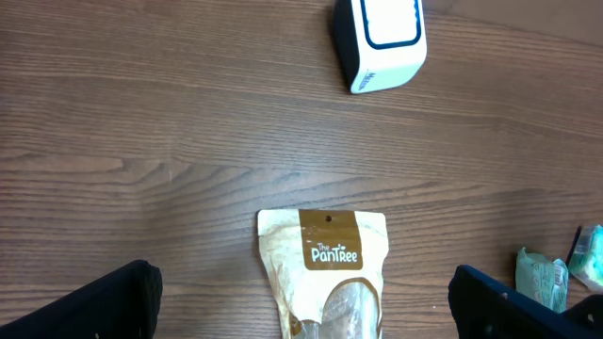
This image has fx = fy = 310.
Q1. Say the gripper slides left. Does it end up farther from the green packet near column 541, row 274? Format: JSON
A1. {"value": true}

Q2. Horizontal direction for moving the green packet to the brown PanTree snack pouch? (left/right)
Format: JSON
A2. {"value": "left"}

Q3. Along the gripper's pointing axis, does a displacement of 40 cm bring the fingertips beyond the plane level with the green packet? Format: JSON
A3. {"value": true}

